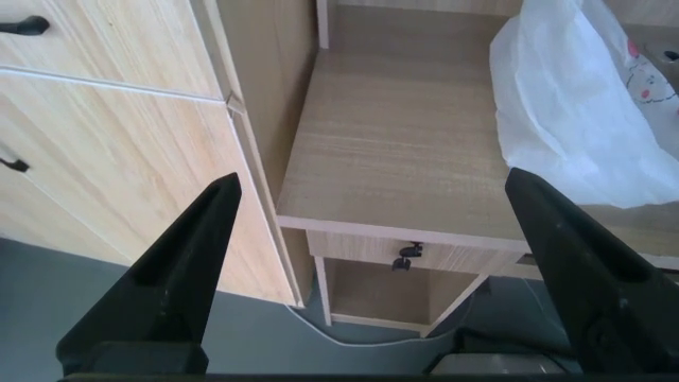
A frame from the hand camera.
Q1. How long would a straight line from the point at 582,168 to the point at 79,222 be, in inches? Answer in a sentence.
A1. In the real scene, the point at 582,168 and the point at 79,222 are separated by 34.8 inches, point to point.

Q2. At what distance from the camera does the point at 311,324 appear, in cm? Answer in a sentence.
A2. The point at 311,324 appears at a camera distance of 99.8 centimeters.

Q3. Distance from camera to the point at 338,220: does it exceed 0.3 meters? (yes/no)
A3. yes

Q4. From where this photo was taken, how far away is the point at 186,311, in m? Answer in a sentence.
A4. The distance from the camera to the point at 186,311 is 0.087 meters.

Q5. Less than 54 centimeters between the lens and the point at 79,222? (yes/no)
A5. no

